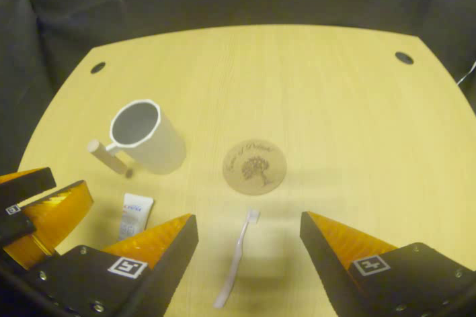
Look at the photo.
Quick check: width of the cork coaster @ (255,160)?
85 millimetres
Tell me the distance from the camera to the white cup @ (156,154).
261 millimetres
